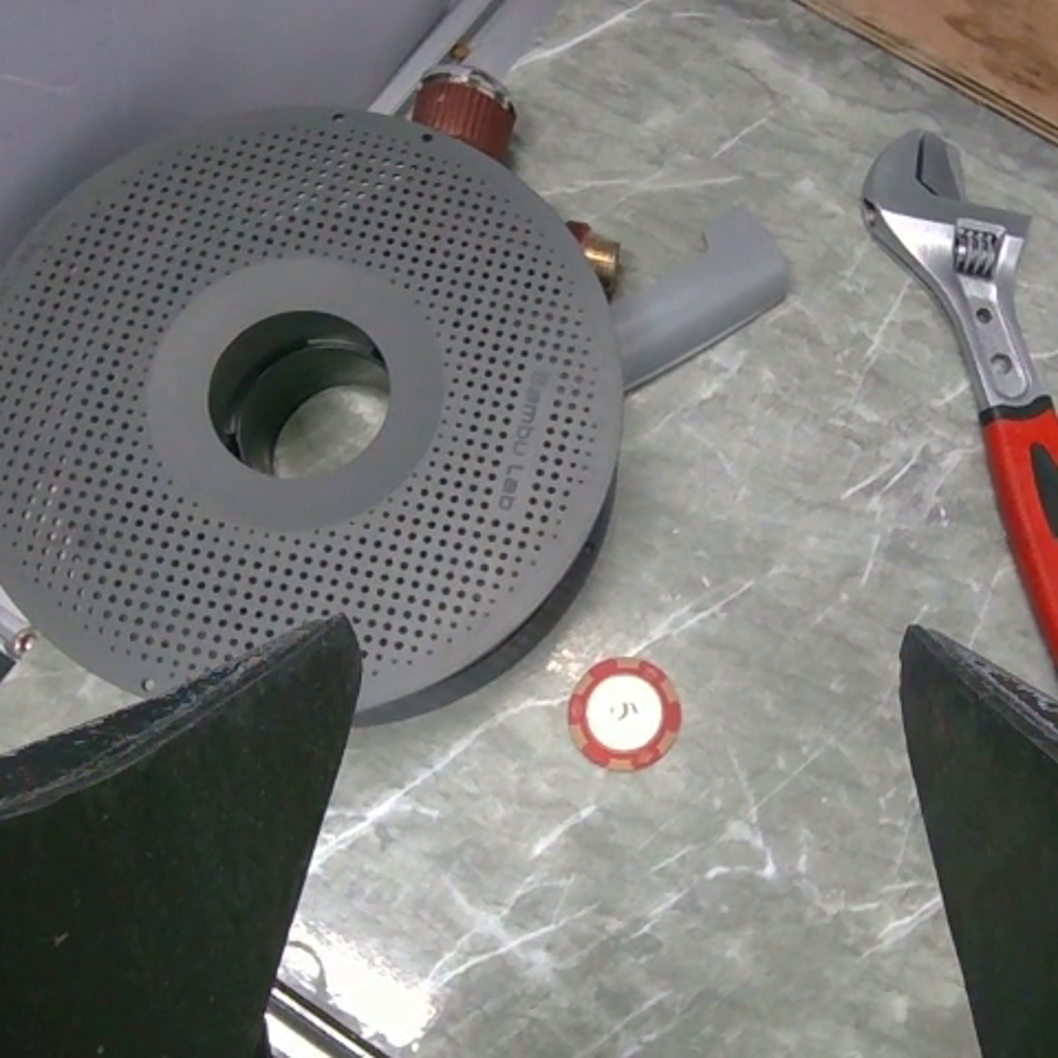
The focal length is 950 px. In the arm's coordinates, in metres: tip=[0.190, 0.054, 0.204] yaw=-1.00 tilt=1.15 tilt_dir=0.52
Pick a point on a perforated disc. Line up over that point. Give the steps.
Perforated disc: pixel (296, 419)
Going straight down, the gripper lands at: (586, 723)
Error right in the image ≈ -0.112 m
Error up in the image ≈ 0.111 m
Image right, in the arm's axes = (cos(yaw), sin(yaw)) = (cos(-1.00), sin(-1.00)) = (0.540, -0.841)
Image up, in the arm's axes = (-sin(yaw), cos(yaw)) = (0.841, 0.540)
Move = error right × image right + error up × image up = -0.112 × (0.540, -0.841) + 0.111 × (0.841, 0.540) = (0.033, 0.154) m
New position = tip + move = (0.190, 0.054) + (0.033, 0.154) = (0.223, 0.208) m
Length of the move = √(0.033² + 0.154²) = 0.157 m
Lined up already (within 0.02 m)? 0.157 ≥ 0.02, so no
